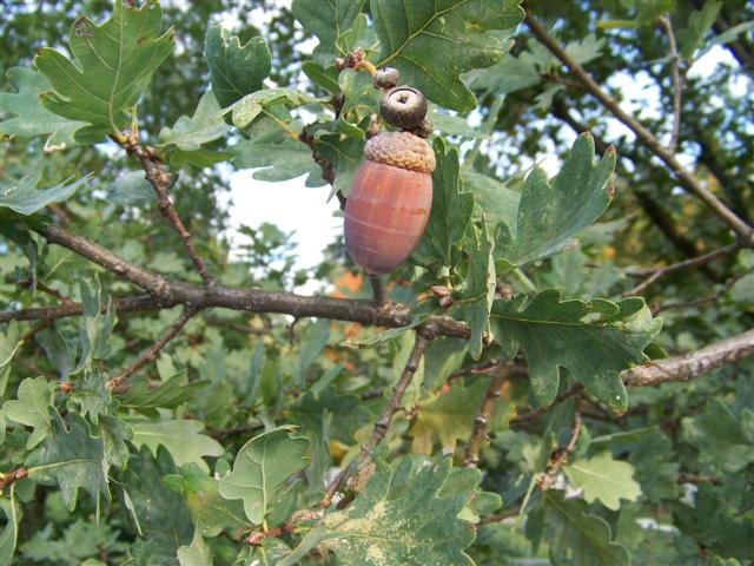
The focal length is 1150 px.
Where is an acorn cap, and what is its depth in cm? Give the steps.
Pixel: (401, 151)
Endpoints: (366, 143), (434, 159)
Span in pixels = sqrt((434 - 366)^2 + (159 - 143)^2) = 70 px
True span: about 1.5 cm
Distance = focal length * true span / span in pixels = 1150 * 1.5 / 70 = 24.6 cm
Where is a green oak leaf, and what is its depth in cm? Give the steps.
Pixel: (576, 341)
Endpoints: (495, 327), (643, 354)
Span in pixels = sqrt((643 - 495)^2 + (354 - 327)^2) = 150 px
True span: about 3.4 cm
Distance = focal length * true span / span in pixels = 1150 * 3.4 / 150 = 26.1 cm
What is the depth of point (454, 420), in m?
0.339
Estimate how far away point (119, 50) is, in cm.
26.5
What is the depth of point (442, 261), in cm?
27.4
